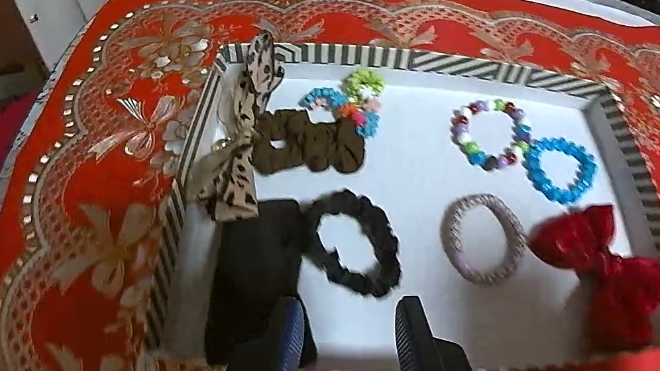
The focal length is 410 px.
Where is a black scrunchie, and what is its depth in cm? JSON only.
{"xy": [374, 284], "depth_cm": 22.9}
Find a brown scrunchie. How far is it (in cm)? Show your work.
Location: (334, 144)
Endpoints: (255, 142), (363, 141)
Size in pixels = √((363 - 255)² + (142 - 141)²) = 108 px
True size ≈ 7.2 cm
Depth = focal length × true size / size in pixels = 410 × 7.2 / 108 = 27.3 cm
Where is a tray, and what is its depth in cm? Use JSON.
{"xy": [521, 322], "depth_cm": 22.7}
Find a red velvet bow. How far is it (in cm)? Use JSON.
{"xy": [576, 239], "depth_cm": 24.3}
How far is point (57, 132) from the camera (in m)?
0.279
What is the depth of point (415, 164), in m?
0.281
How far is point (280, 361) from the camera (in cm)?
8.9
